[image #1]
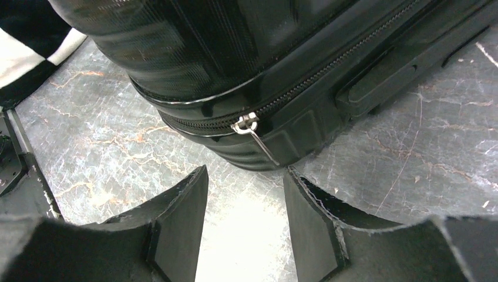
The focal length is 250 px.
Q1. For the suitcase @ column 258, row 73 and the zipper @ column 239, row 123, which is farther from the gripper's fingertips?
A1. the suitcase

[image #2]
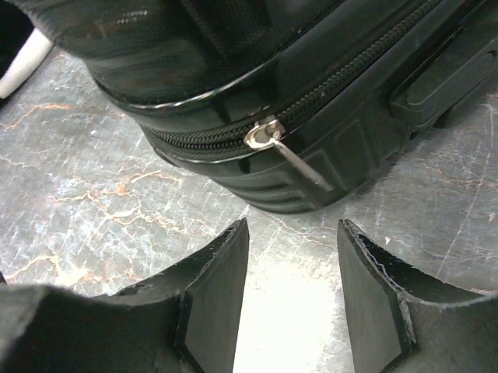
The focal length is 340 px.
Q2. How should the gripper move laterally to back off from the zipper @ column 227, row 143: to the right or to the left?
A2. right

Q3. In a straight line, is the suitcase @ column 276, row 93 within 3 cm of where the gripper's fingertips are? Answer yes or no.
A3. no

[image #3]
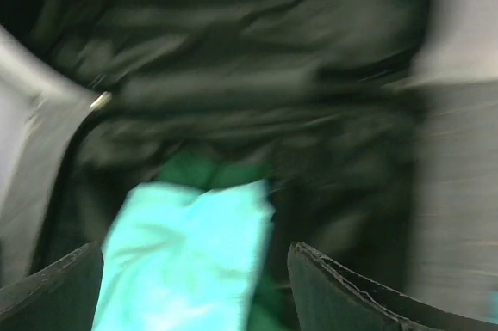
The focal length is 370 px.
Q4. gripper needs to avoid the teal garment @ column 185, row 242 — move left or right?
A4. right

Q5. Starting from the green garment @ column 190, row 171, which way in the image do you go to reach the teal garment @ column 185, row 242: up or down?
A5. down

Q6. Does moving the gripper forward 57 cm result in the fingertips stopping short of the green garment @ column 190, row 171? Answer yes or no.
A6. no

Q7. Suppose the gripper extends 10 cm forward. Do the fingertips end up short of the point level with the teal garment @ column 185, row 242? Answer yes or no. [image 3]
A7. yes

